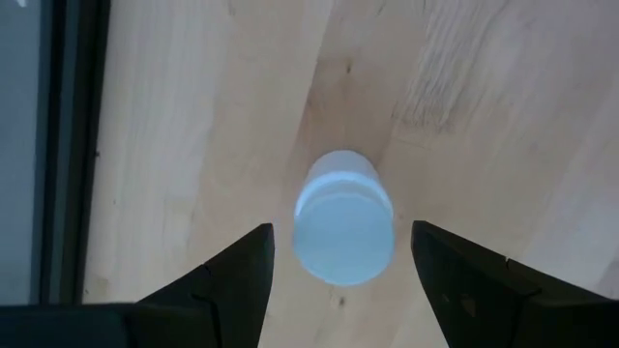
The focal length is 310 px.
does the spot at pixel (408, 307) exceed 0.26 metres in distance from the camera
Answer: no
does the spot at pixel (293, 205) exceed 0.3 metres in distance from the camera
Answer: no
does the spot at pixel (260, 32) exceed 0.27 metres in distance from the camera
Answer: no
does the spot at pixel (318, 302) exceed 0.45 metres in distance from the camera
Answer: no
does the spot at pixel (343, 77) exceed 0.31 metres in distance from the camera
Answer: no
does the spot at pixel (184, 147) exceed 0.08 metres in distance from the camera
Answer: yes
